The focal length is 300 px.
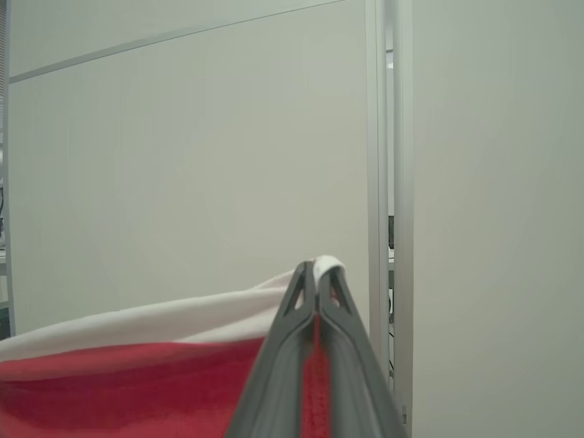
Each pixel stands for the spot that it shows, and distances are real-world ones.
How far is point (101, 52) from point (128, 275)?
55.8 cm

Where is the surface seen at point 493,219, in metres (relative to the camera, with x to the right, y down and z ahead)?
(0.344, 0.000, 0.485)

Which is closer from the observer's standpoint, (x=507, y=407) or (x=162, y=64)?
(x=507, y=407)

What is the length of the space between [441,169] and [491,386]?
1.260 feet

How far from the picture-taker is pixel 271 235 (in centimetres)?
64.9

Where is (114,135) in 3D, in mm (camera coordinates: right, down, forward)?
(-445, -209, 797)

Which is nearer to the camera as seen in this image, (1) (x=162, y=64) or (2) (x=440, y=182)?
(2) (x=440, y=182)

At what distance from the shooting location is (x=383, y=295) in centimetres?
54.7

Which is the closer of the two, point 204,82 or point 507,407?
point 507,407

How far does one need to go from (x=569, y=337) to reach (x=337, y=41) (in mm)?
651

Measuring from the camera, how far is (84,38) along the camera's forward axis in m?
0.82

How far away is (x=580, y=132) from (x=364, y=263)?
1.329ft

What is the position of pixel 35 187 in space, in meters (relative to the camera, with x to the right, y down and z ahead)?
(-0.645, -0.078, 0.791)

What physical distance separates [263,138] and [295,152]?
76 mm

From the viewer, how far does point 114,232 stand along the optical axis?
796 millimetres

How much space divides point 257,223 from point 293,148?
0.18m

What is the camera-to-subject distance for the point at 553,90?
1.482 feet

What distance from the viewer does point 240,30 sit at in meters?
0.66

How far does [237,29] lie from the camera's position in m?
0.67

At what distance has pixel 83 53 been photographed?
0.82 metres

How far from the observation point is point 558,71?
0.45 meters
